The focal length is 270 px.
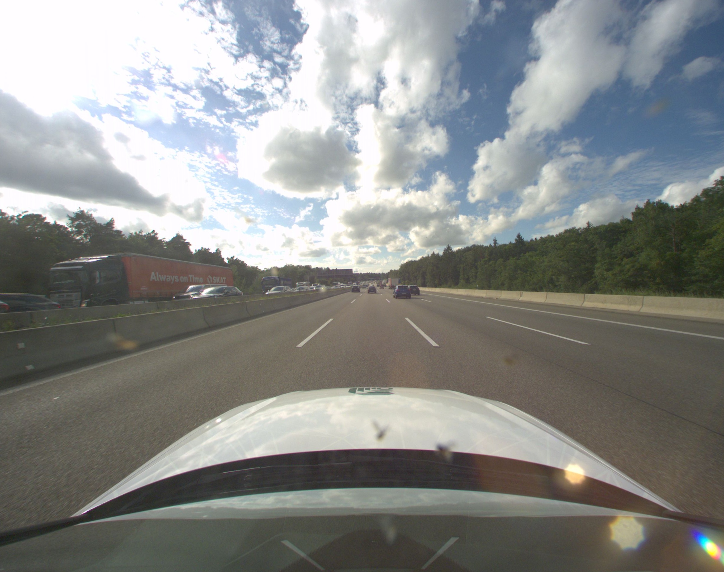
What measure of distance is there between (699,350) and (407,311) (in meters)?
11.0

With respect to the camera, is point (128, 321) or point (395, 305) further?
point (395, 305)

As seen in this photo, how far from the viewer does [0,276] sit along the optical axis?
34.9 meters

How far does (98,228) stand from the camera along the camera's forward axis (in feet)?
175

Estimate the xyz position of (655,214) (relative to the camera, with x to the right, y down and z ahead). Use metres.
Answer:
(44.36, -10.64, 41.74)

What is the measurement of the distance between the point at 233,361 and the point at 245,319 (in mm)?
7796

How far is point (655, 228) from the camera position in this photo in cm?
4208

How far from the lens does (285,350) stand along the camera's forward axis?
6461 millimetres

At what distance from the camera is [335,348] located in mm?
6721

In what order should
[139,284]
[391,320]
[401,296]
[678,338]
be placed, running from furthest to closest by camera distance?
[401,296]
[139,284]
[391,320]
[678,338]

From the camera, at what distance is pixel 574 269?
5257 cm

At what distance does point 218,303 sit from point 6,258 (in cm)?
4886

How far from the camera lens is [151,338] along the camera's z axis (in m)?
7.60

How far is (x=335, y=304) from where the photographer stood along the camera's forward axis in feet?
76.6

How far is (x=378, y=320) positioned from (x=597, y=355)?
765 centimetres

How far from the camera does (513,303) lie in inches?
827

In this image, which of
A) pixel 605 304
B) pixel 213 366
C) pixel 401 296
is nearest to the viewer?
pixel 213 366

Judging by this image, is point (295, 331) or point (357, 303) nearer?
point (295, 331)

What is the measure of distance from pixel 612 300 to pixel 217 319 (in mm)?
19609

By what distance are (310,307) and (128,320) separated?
12.7m

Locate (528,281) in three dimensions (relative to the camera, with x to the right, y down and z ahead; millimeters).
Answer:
(39828, -818, 66627)

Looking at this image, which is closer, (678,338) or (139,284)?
(678,338)

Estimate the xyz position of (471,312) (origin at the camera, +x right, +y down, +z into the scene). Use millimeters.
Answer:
(5494, 1482, 14328)
